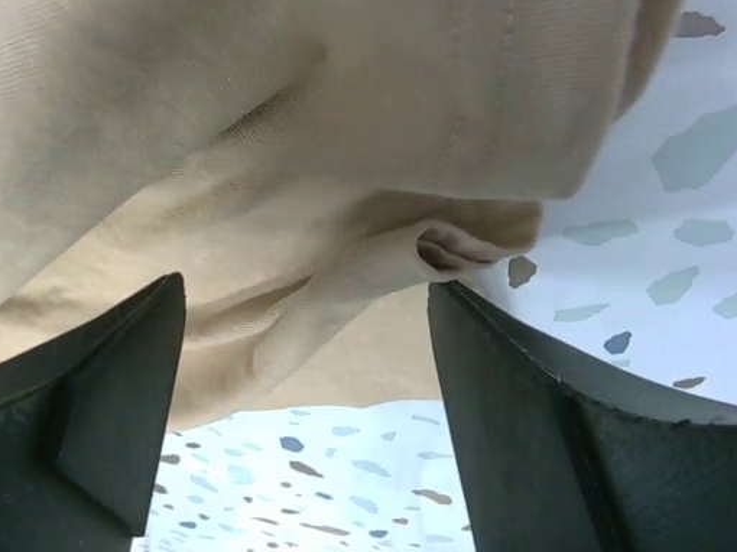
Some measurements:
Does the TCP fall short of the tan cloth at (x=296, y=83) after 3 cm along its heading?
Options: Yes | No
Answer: No
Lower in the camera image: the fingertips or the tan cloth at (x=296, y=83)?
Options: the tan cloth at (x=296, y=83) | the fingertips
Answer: the fingertips
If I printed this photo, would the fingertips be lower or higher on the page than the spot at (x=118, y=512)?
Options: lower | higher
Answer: higher
